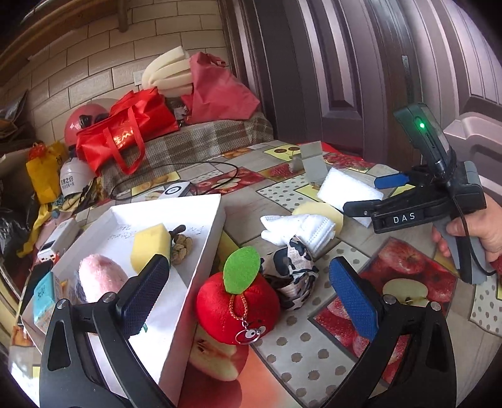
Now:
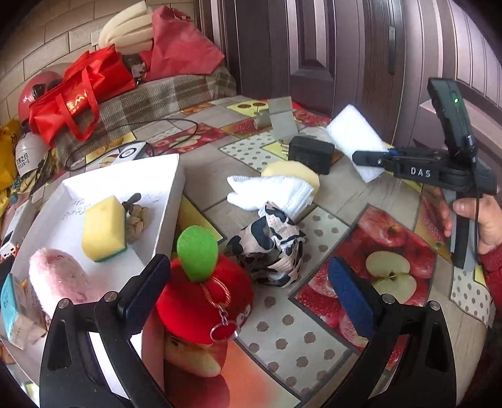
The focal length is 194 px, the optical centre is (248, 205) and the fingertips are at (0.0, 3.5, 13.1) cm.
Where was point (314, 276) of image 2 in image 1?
[333, 300]
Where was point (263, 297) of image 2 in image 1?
[286, 316]
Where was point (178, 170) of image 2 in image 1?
[219, 208]
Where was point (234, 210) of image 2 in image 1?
[267, 245]
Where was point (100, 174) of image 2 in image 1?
[147, 206]
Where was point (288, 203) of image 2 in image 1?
[312, 237]
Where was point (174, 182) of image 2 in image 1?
[215, 218]
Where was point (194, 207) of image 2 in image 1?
[232, 241]
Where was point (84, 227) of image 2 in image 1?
[134, 245]
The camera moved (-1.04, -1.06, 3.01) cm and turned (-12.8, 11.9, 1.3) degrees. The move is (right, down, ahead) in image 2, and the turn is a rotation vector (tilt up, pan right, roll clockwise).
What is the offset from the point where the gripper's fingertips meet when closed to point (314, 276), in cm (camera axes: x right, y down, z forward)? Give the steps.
In image 1: (333, 300)
Lens distortion: too large to triangulate
Depth: about 15.3 cm
Right of the camera: about 5.7 cm
Down from the camera: about 6.1 cm
Offset = (right, down, depth) - fingertips = (5.7, 6.1, 15.3) - (0.0, 3.5, 13.1) = (5.7, 2.6, 2.2) cm
Between the fingers? no
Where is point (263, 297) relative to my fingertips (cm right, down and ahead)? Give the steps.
In image 1: (286, 316)
Lens distortion: too large to triangulate
Depth: about 14.3 cm
Right of the camera: about 1.2 cm
Down from the camera: about 7.4 cm
Offset = (right, down, depth) - fingertips = (1.2, 7.4, 14.3) - (0.0, 3.5, 13.1) = (1.2, 3.9, 1.2) cm
Between the fingers? no
